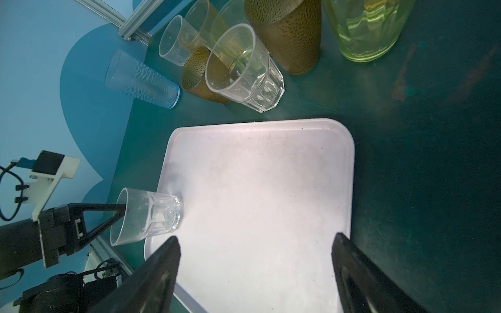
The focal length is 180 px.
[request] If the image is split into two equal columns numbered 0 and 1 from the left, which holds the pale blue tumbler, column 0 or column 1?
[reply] Column 0.
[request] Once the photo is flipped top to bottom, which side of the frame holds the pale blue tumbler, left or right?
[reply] Left.
